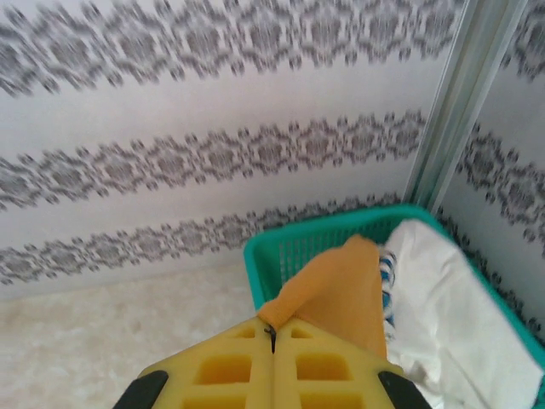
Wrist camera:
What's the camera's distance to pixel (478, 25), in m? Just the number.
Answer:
0.33
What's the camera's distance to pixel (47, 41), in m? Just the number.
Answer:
0.29
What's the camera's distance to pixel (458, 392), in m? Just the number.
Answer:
0.32
